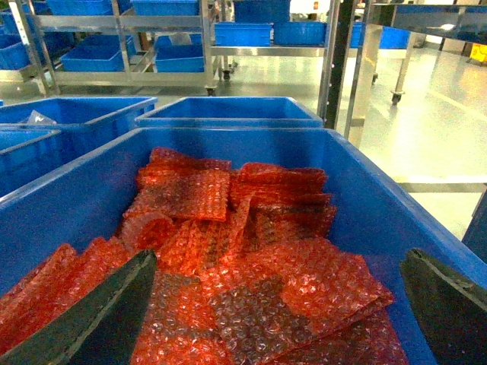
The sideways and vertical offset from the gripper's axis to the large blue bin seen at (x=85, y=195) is 20.2 cm left and 11.5 cm down.
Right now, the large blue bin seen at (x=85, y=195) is 32.2 cm from the gripper tips.
